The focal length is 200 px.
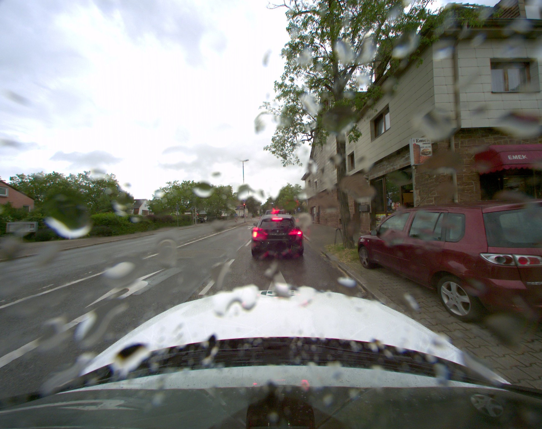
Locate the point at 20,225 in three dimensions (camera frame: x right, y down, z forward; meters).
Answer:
(-21.49, 1.06, 17.14)

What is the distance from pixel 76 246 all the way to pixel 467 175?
63.9 feet

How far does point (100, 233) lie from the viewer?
17343mm

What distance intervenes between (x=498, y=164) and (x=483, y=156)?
0.54m

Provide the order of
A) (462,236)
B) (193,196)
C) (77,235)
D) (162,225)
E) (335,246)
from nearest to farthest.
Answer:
(462,236)
(335,246)
(77,235)
(162,225)
(193,196)

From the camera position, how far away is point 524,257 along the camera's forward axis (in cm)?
228

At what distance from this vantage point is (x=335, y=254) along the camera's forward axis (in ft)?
22.6

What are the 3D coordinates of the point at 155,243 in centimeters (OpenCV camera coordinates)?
(-700, 172, 1188)

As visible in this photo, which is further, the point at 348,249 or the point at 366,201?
the point at 366,201

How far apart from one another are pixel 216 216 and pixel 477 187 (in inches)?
2325

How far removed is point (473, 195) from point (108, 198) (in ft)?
172

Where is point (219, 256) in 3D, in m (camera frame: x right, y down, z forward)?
(-1.99, 1.54, 7.27)

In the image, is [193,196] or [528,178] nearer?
[528,178]

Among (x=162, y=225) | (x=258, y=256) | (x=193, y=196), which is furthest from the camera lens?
(x=193, y=196)

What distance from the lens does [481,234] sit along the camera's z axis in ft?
8.07

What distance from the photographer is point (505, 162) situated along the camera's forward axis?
5823 millimetres

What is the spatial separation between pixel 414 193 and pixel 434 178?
0.99 m

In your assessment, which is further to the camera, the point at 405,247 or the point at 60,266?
the point at 60,266

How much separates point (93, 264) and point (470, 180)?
1267 centimetres

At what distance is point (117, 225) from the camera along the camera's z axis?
1908 cm

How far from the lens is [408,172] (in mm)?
8197

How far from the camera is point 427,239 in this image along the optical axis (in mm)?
3121

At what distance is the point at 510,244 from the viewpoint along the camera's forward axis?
2.28 meters
